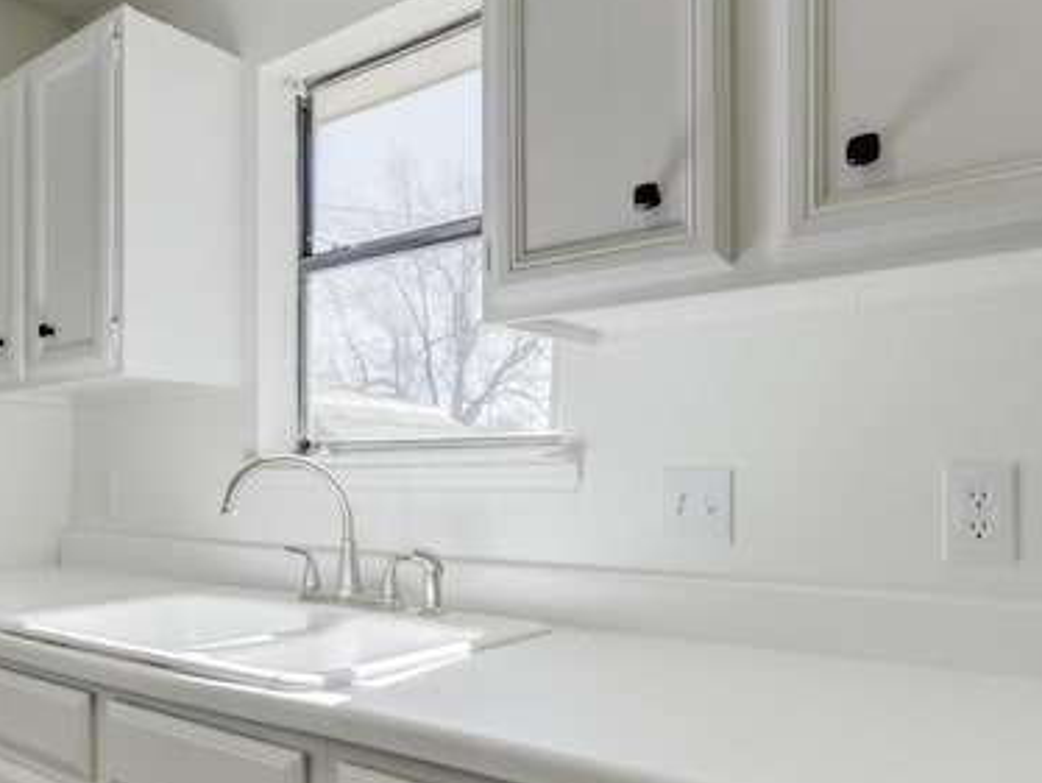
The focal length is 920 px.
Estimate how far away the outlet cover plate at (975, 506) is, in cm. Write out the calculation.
Endpoints: (980, 461), (980, 564)
Real span ≈ 13.3 cm
Apparent span = 564 - 461 = 103 px
Distance = focal length * real span / apparent span = 920 * 13.3 / 103 = 118.8 cm
